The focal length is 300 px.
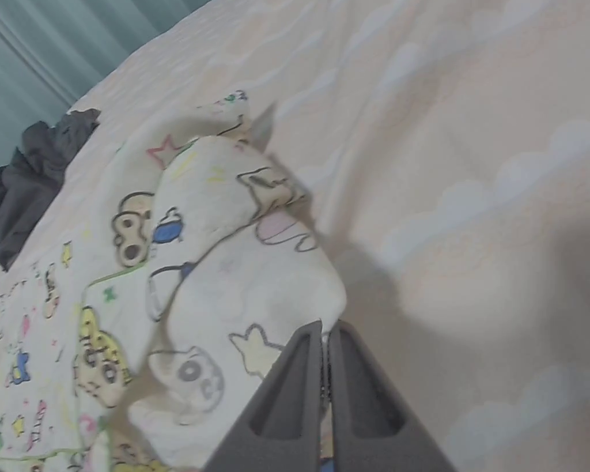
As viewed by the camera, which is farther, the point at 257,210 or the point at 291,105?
the point at 291,105

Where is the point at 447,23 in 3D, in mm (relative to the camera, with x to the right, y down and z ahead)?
(77, -103, 112)

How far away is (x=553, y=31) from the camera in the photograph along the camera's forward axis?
9.2cm

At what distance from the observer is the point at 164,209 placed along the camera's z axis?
0.456ft

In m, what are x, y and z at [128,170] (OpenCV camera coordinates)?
(-0.089, -0.031, 0.145)

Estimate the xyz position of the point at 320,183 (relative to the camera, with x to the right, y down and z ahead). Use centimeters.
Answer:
(1.3, -2.7, 15.2)

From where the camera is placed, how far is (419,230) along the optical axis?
0.384 ft

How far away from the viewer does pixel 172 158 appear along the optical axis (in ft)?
0.515

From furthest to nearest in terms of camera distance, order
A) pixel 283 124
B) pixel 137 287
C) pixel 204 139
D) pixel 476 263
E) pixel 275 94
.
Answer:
pixel 275 94 > pixel 283 124 > pixel 204 139 > pixel 137 287 > pixel 476 263

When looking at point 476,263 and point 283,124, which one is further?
point 283,124

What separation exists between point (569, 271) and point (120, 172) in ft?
0.672

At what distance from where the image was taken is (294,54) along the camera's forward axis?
0.237 meters

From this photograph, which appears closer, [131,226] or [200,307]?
[200,307]

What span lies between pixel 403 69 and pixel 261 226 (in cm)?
9.7

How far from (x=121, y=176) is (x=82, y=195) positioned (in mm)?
297

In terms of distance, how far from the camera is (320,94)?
18.6cm

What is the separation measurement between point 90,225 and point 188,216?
66 mm

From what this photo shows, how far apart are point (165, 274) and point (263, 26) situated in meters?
0.337

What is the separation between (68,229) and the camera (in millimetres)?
332

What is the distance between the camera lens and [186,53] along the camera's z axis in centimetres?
49.7

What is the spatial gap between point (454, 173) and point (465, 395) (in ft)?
0.282

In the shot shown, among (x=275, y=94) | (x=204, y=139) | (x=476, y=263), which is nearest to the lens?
(x=476, y=263)

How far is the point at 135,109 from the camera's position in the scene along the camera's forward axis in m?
0.458
